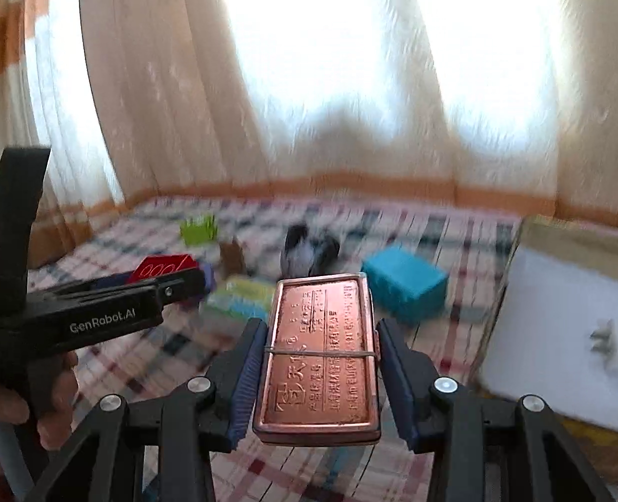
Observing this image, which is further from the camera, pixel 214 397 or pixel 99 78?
pixel 99 78

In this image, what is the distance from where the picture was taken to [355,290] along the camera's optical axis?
12.6 centimetres

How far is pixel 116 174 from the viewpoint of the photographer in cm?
60.8

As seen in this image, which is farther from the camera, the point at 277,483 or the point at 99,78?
the point at 99,78

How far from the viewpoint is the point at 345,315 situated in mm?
117

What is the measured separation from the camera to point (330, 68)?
372 millimetres

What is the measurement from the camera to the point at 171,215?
0.530 metres

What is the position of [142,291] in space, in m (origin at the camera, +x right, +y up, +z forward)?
(-0.079, -0.020, 0.130)

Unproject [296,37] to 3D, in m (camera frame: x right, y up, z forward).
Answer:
(-0.019, 0.294, 0.349)

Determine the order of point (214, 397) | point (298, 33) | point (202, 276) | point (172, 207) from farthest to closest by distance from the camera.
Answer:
point (172, 207) → point (298, 33) → point (202, 276) → point (214, 397)

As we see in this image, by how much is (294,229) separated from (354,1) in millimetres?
286

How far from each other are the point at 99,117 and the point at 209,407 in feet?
2.371

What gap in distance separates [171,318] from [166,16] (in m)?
0.487

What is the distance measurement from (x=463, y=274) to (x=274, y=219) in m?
0.263

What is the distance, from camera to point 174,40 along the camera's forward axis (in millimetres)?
397

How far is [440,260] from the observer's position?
0.283 m

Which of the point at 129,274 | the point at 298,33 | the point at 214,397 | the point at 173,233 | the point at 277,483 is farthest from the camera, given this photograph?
the point at 173,233

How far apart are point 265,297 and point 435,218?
0.233m

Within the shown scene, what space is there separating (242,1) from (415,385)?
1.521 feet

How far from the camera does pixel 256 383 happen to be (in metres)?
0.094

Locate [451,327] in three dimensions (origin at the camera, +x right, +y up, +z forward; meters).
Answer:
(0.107, -0.058, 0.209)

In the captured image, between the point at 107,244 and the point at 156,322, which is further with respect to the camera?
the point at 107,244

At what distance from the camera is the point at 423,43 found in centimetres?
26.9
